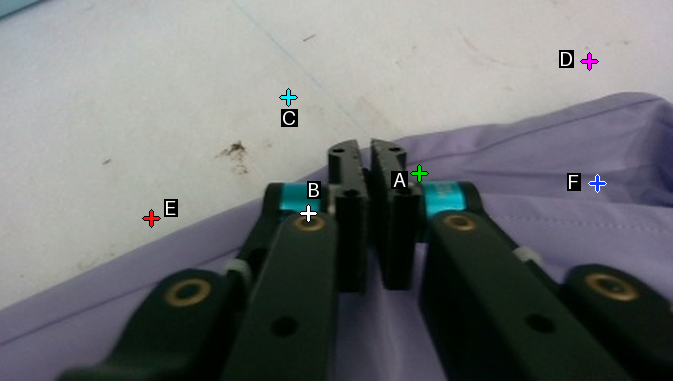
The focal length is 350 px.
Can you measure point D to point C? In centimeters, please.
12.2
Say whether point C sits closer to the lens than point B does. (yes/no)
no
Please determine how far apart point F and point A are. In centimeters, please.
6.1
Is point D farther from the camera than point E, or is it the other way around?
point D
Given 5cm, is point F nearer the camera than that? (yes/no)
no
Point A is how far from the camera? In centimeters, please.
10.9
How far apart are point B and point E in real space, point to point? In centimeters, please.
6.3
